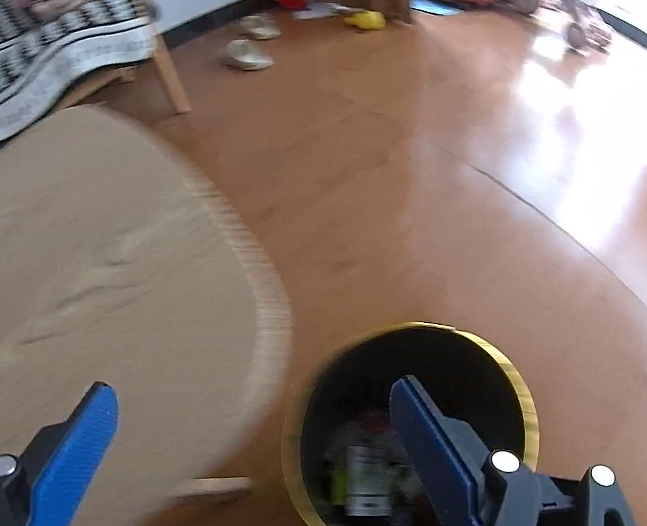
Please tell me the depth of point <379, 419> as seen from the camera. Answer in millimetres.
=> 516 mm
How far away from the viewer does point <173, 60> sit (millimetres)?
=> 1481 mm
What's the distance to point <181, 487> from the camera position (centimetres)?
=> 15.0 cm
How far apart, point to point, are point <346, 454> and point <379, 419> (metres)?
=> 0.071 m
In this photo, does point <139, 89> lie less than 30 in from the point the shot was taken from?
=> nope
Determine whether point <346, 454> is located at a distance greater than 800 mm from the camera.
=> nope
